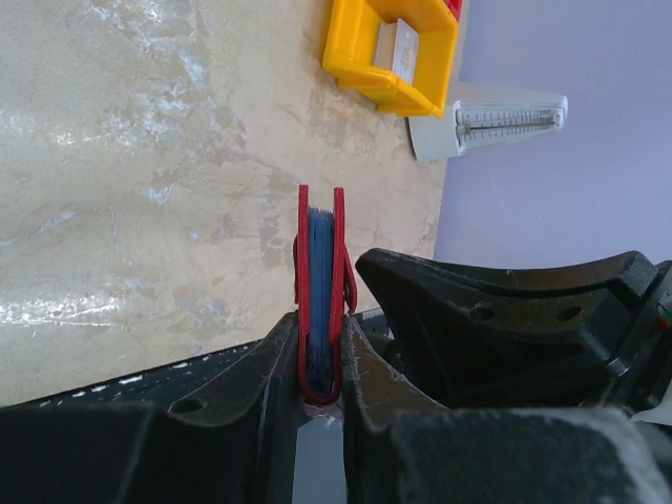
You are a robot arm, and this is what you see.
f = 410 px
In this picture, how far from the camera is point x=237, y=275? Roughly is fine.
39 centimetres.
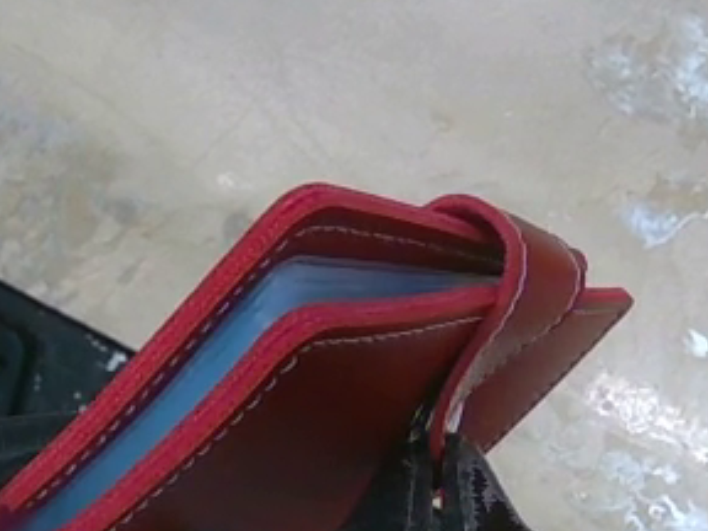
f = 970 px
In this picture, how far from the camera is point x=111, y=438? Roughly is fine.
12 centimetres.
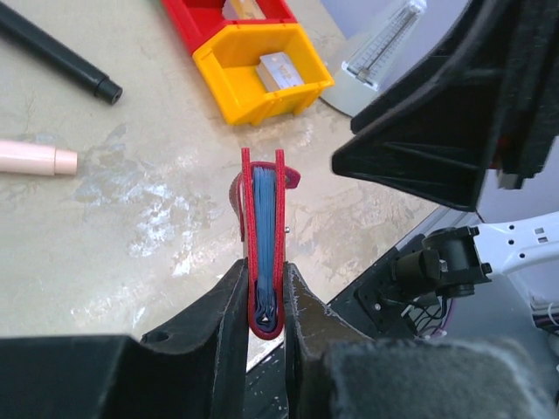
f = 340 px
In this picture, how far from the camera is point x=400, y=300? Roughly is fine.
51 centimetres.
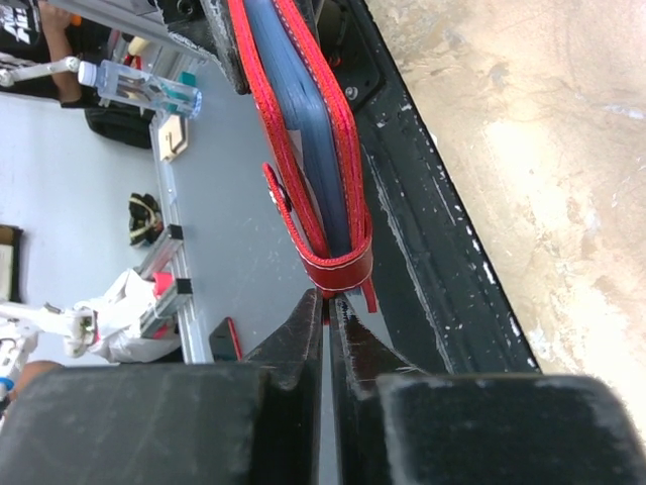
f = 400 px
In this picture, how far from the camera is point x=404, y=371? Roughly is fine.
8 centimetres.
